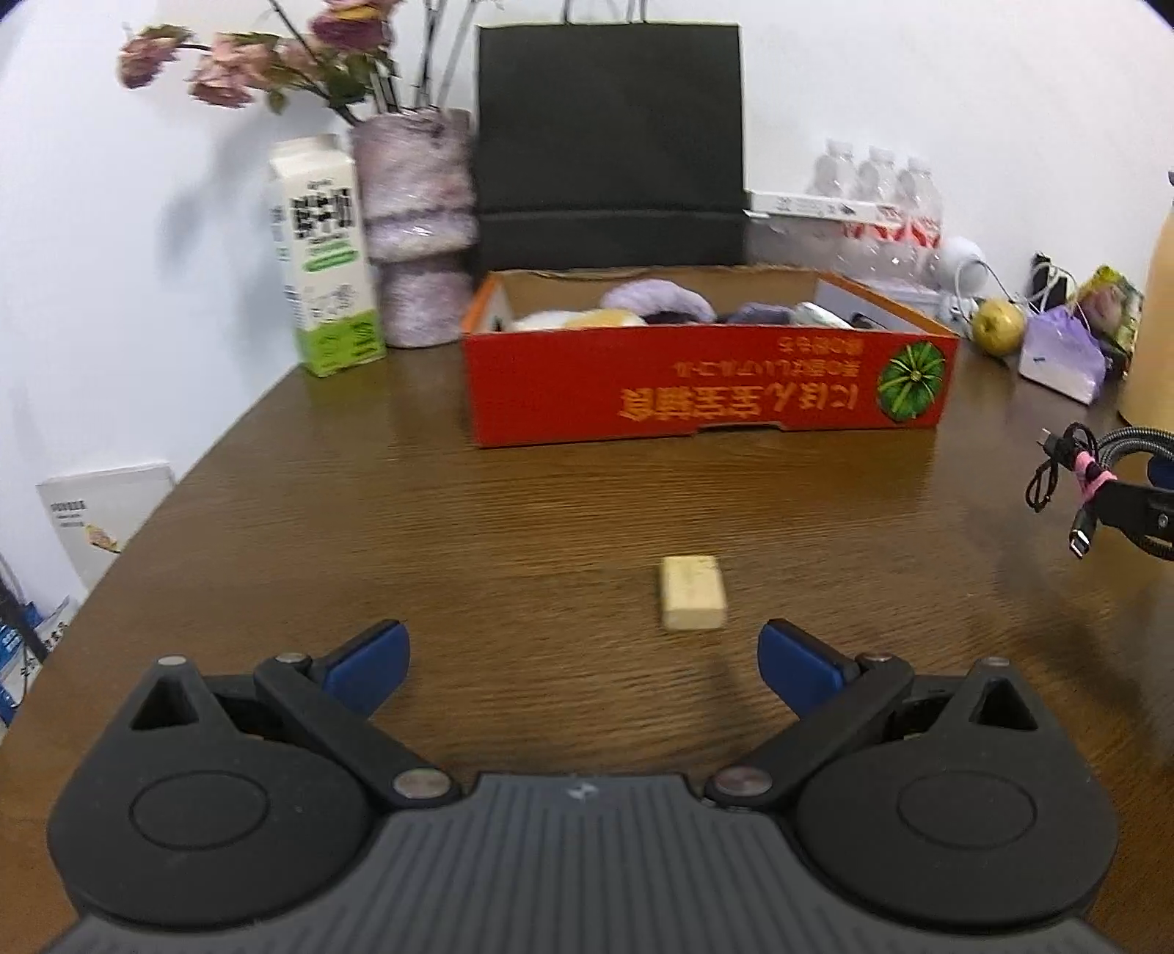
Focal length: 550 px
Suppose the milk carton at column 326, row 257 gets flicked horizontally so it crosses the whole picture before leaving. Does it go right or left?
right
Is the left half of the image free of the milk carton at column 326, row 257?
no
